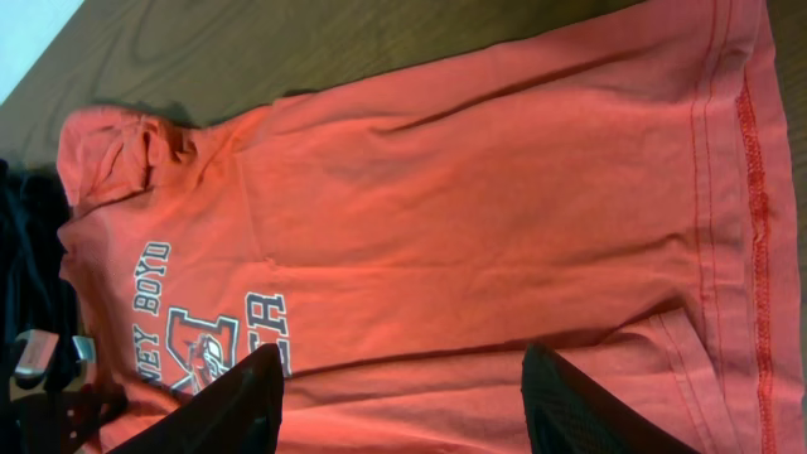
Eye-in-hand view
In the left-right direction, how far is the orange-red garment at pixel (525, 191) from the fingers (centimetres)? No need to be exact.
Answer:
8 cm right
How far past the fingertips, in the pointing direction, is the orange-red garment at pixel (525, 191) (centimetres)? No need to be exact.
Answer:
18 cm
